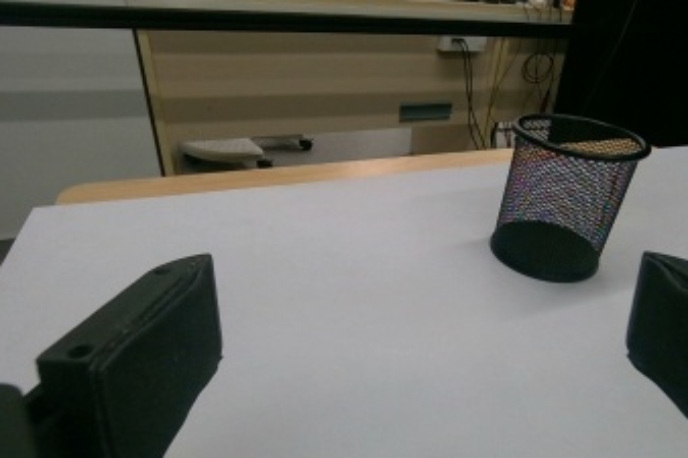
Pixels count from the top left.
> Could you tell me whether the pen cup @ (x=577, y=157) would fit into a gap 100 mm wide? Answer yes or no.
yes
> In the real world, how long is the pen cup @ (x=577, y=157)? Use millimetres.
125 mm
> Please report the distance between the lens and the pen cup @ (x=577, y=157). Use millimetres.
269 mm
